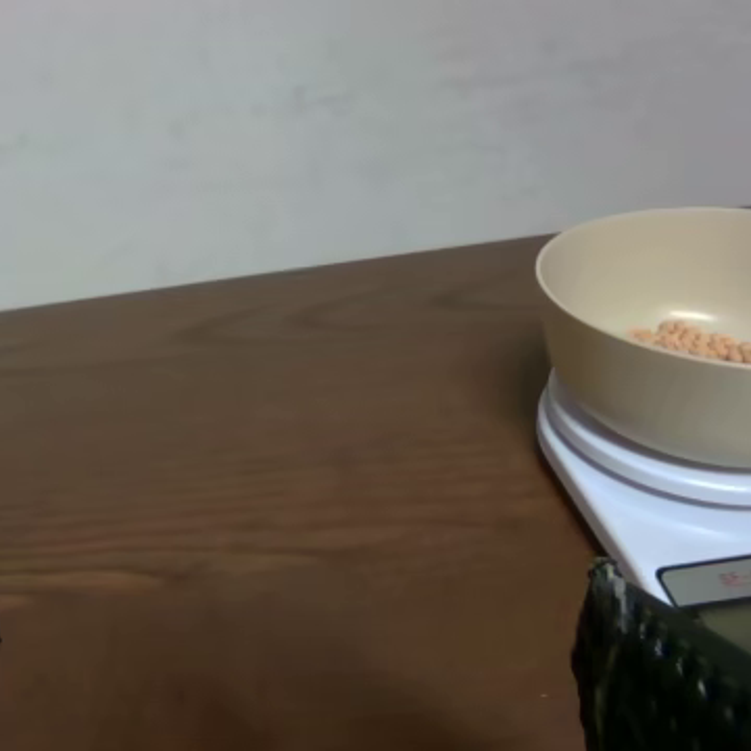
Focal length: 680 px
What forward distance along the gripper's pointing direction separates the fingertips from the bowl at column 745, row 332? 26.3 cm
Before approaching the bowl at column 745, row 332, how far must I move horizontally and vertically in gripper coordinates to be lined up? right: 24.4 cm, then down: 6.5 cm
